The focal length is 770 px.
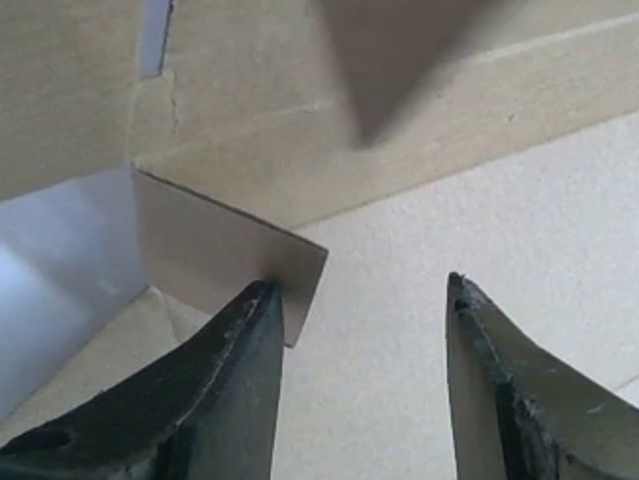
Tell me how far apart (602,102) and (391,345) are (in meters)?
0.099

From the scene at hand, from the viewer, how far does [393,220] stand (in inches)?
8.15

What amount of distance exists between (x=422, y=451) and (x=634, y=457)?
162 mm

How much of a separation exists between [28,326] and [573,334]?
17.0 cm

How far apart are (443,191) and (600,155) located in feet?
0.236

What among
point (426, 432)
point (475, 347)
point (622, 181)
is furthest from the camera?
point (622, 181)

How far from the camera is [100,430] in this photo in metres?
0.079

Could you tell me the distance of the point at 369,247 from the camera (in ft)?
0.673

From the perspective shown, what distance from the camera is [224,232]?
0.503ft

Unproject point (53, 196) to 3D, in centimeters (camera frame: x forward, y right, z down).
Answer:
(17.8, -6.1, -1.0)

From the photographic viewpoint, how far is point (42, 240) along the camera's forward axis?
0.176 meters

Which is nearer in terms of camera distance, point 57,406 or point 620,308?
point 57,406

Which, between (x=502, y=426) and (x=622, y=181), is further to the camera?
(x=622, y=181)

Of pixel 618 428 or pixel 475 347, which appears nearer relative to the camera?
pixel 618 428

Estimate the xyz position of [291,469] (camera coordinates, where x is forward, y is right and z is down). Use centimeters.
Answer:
(20.3, -0.7, 5.9)

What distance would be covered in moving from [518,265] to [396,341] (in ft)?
0.168

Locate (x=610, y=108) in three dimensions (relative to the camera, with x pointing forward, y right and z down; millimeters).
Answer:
(238, 93, -42)

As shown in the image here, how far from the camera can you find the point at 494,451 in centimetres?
8.8

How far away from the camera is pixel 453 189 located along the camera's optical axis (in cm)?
21.6

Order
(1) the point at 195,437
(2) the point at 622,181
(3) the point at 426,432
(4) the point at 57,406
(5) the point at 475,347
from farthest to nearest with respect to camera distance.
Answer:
1. (2) the point at 622,181
2. (3) the point at 426,432
3. (4) the point at 57,406
4. (5) the point at 475,347
5. (1) the point at 195,437

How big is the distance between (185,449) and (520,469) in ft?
0.110

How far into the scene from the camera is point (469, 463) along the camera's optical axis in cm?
11.4

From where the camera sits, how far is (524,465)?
0.254ft
